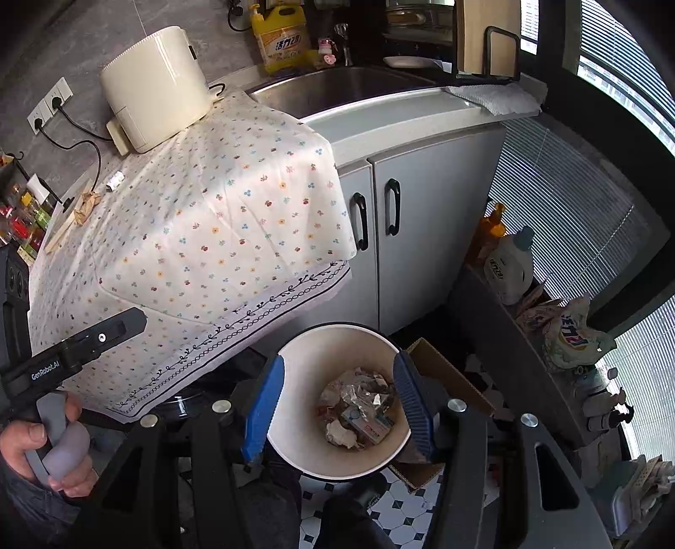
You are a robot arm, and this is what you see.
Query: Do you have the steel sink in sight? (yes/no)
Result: yes
